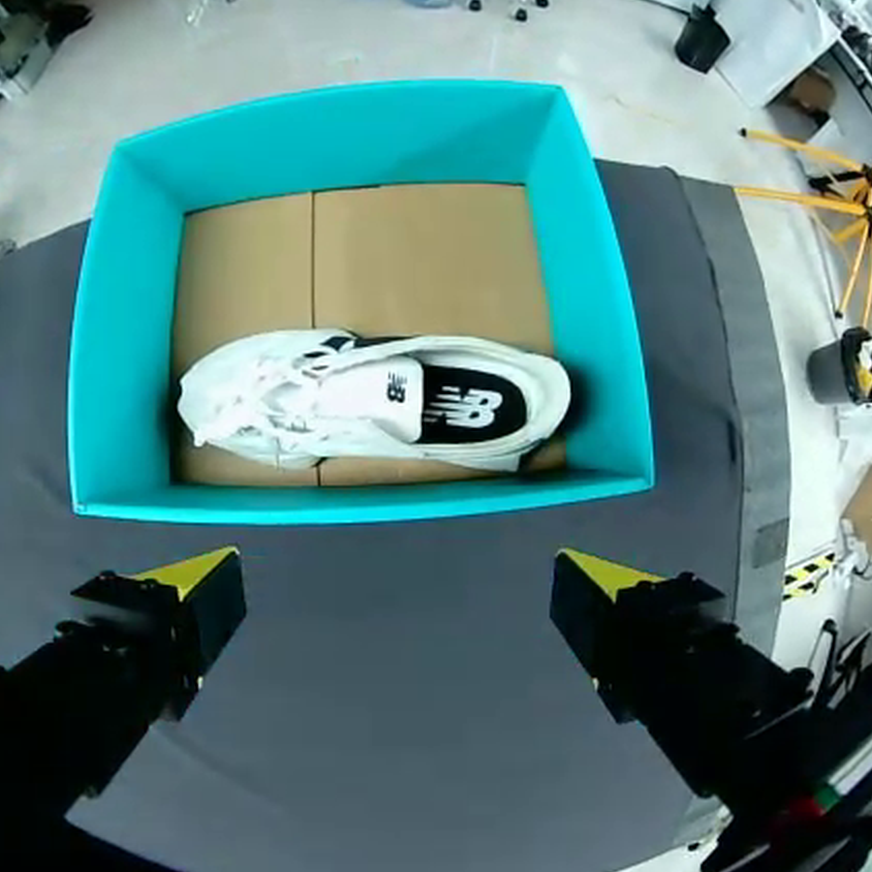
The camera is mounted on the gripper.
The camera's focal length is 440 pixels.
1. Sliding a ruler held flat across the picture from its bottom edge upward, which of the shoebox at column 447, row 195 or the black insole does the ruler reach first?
The black insole.
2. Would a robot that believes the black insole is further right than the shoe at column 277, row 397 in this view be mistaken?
No.
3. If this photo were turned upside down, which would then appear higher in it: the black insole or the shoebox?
The black insole.
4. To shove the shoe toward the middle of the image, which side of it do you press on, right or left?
Left.
